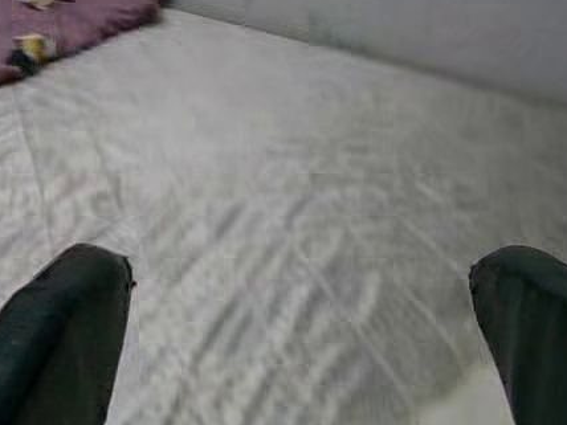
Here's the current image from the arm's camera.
[INFO] the point at 364,372 depth (from camera): 54.3 cm.
[INFO] the point at 338,387 observed depth: 52.4 cm.
[INFO] estimated depth of the point at 74,84: 99.9 cm.
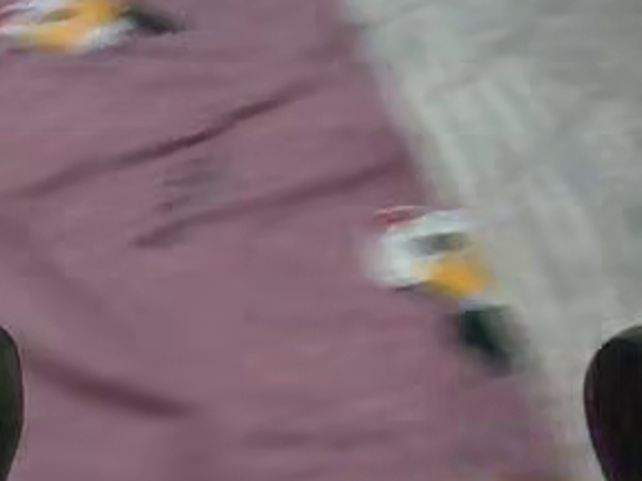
[INFO] the point at 325,173 depth (from camera): 58.0 cm.
[INFO] the point at 607,1 observed depth: 89.8 cm.
[INFO] estimated depth of the point at 419,280: 52.9 cm.
